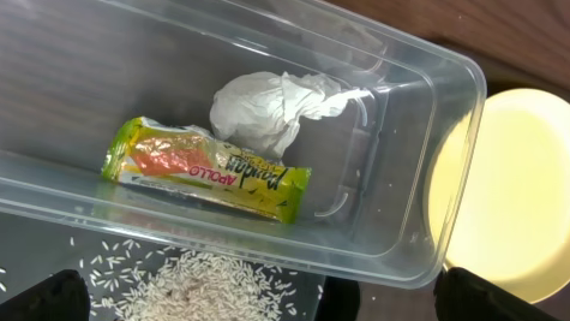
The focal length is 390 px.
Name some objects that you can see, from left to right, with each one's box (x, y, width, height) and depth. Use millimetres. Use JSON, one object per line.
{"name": "yellow snack bar wrapper", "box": [102, 117, 209, 107], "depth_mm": 258}
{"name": "crumpled white tissue", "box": [210, 72, 140, 88], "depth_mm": 259}

